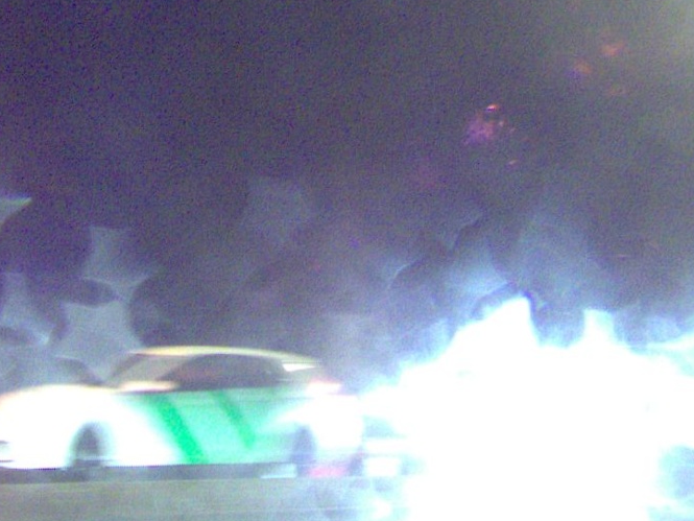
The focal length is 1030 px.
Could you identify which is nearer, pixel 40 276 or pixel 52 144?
pixel 52 144

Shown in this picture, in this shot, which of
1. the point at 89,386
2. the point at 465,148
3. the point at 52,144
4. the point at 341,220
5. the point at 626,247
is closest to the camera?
the point at 89,386

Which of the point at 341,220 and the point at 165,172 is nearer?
the point at 341,220

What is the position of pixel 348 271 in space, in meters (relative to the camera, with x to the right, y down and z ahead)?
(-0.03, 0.31, 28.71)

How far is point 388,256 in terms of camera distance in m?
29.9

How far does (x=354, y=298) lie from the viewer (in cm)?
2890

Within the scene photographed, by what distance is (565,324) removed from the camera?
145 feet

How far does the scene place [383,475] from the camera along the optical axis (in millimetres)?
10329

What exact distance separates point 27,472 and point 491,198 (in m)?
32.2

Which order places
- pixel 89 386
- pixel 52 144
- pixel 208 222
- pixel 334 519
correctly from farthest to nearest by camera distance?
pixel 208 222
pixel 52 144
pixel 89 386
pixel 334 519

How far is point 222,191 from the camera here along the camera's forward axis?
37886 mm

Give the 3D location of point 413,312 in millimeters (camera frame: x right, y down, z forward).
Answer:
(2547, 2043, 41923)

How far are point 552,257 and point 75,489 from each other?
1538 inches

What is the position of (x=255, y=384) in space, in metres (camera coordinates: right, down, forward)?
(-1.04, 1.33, 11.42)

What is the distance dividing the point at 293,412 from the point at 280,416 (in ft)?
0.68

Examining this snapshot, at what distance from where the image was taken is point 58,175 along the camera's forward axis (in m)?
23.5

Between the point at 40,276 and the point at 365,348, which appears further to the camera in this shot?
the point at 365,348

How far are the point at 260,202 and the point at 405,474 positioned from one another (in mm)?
26767

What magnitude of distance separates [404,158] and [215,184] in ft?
36.6

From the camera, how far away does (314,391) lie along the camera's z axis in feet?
38.6

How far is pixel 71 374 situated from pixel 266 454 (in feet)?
7.77

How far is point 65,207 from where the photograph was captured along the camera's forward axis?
23.9 m

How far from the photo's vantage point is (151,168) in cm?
3737
